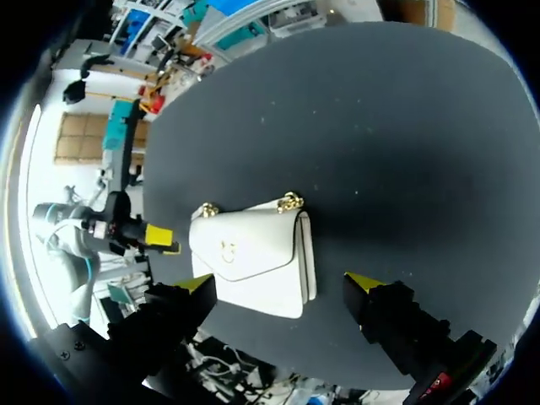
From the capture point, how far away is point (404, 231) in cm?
17.2

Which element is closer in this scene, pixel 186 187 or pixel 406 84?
pixel 406 84

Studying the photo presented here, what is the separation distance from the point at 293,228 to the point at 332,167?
0.305 ft

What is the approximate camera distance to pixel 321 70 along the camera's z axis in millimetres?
209

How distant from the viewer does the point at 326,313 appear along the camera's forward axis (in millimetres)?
223

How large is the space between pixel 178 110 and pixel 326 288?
568 millimetres

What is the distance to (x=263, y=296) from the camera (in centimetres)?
20.7

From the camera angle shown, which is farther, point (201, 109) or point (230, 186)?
point (201, 109)

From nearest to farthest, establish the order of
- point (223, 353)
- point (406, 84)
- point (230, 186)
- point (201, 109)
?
1. point (406, 84)
2. point (230, 186)
3. point (201, 109)
4. point (223, 353)

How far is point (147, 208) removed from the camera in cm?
52.0

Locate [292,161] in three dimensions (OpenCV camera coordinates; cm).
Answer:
(1.8, -6.6, 24.1)

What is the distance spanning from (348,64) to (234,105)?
218 millimetres

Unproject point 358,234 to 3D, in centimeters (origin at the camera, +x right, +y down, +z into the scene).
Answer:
(9.6, 3.0, 20.1)

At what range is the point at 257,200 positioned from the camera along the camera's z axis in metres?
0.271

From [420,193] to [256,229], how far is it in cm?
20.3

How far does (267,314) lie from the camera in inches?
10.77

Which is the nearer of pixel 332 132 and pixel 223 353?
pixel 332 132

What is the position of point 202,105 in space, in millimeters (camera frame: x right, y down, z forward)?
(-184, -247, 346)

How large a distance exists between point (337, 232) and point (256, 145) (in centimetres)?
17.8

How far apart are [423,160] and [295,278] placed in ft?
0.679

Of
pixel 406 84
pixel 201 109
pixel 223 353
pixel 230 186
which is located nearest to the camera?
pixel 406 84

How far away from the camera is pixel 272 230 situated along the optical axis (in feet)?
0.654

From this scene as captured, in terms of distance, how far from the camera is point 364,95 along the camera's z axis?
18.4 centimetres
